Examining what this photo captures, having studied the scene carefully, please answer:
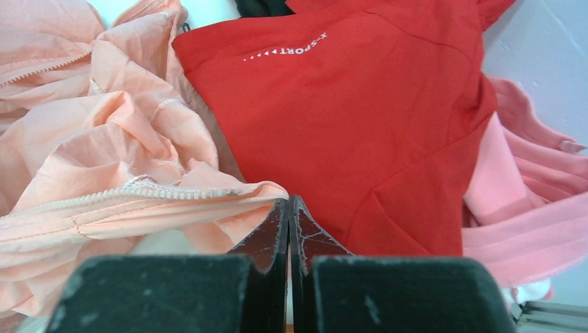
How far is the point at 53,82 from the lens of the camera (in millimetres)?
294

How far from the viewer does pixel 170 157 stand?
264mm

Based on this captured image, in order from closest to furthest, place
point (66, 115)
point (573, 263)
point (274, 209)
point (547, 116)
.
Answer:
1. point (274, 209)
2. point (66, 115)
3. point (573, 263)
4. point (547, 116)

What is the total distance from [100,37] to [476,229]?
40.8cm

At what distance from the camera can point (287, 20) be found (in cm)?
34.0

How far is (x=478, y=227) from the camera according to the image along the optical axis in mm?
290

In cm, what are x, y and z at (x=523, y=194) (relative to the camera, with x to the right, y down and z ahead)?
(23.4, 2.7, 30.1)

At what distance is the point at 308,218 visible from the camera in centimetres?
10.9

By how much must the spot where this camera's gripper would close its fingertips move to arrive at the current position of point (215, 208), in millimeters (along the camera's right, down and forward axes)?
(-40, 5, 13)

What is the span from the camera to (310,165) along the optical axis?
26.1 cm

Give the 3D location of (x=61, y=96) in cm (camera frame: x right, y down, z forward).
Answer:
(-22.2, -6.9, 28.5)

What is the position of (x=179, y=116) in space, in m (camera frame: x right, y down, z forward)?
(-0.107, -0.048, 0.282)

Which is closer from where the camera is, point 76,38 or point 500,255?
point 500,255

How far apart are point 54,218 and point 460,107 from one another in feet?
0.94

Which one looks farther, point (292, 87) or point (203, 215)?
point (292, 87)

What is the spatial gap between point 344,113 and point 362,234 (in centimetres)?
10.8

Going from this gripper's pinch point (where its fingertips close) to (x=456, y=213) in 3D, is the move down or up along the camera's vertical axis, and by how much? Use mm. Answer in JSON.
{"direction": "down", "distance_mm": 21}

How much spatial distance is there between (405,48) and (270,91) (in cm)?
13.4

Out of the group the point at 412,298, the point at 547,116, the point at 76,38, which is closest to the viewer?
the point at 412,298

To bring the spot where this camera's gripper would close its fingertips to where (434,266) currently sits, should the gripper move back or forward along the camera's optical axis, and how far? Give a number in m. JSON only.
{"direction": "back", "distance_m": 0.116}

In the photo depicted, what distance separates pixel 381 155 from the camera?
9.91 inches

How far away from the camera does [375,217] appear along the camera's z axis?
0.783 ft

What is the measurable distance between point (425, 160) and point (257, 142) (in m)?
0.14

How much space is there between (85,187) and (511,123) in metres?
0.40

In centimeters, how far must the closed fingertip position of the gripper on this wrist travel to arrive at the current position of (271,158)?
12.0

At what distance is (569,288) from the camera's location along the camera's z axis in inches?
18.01

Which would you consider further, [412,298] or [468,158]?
[468,158]
